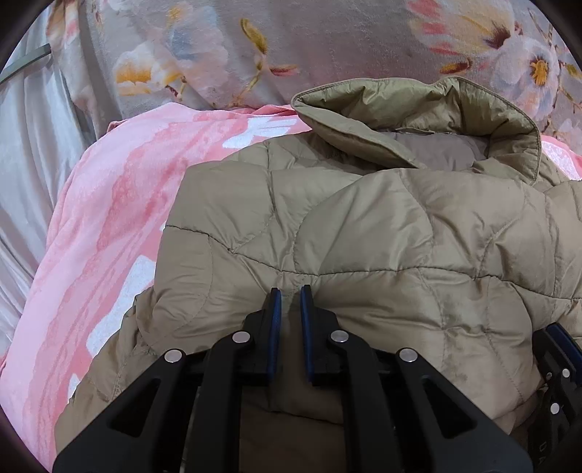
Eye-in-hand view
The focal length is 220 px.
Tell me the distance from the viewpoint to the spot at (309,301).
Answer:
About 10.0 cm
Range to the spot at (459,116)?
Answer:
About 17.0 cm
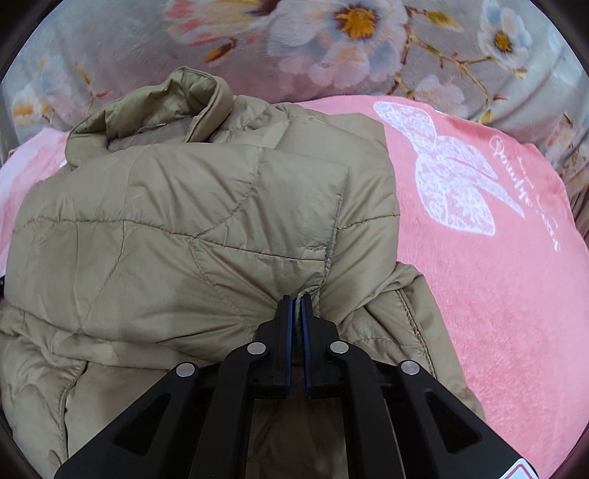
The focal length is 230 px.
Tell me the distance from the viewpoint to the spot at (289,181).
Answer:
About 11.6 cm
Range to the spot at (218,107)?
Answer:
About 16.1 cm
